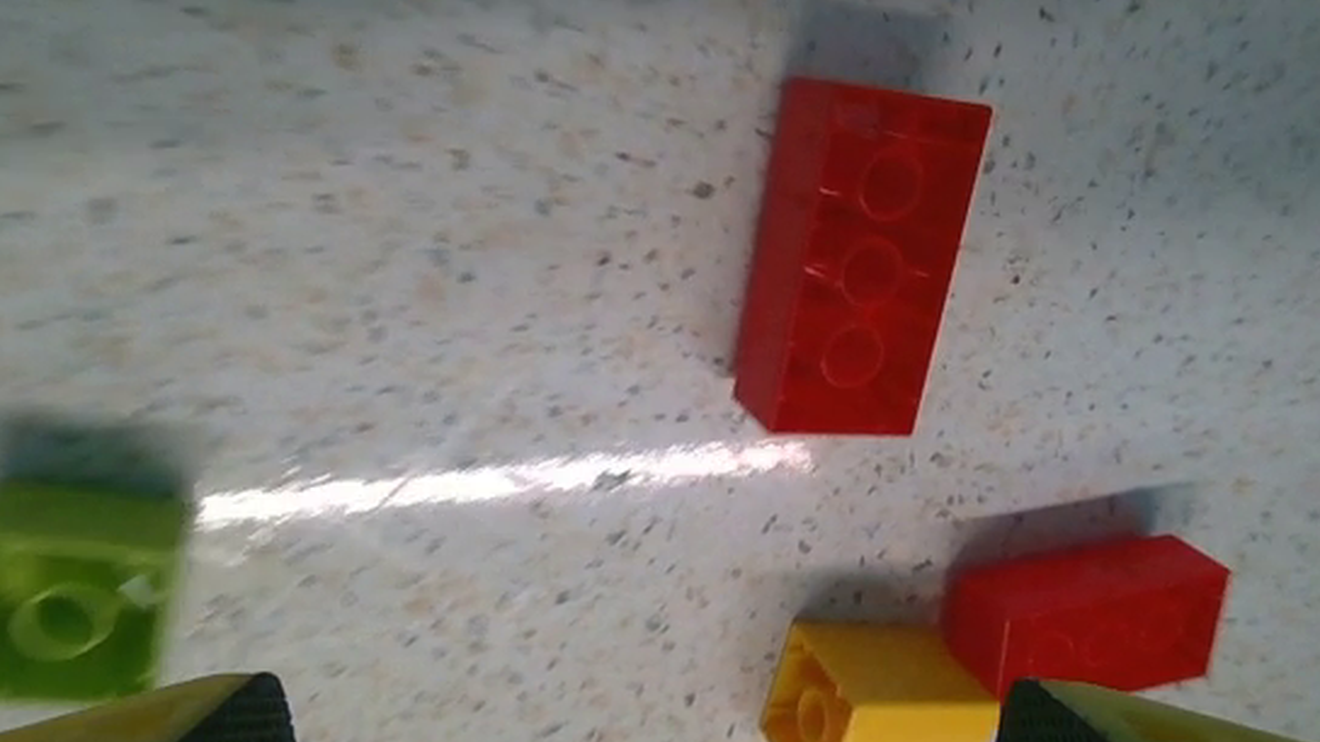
Input: From the camera's view, which way should the red lego at 869,180 be slid if it is meant to get closer to the larger light green plastic brick at 66,573 sideways: right or left?
(A) left
(B) right
Output: (A)
Input: From the camera's view, which of right or left makes the statement 'the larger light green plastic brick at 66,573 lies to the ___ of the red lego at 869,180' untrue?
(A) right
(B) left
Output: (A)
